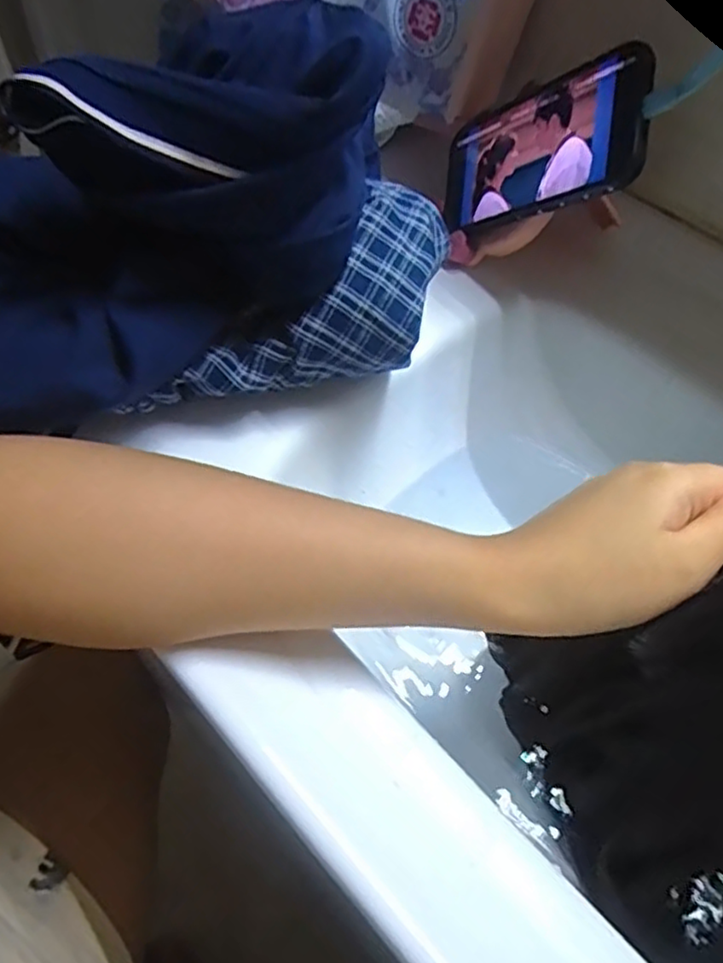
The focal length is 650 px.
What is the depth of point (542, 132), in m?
0.393
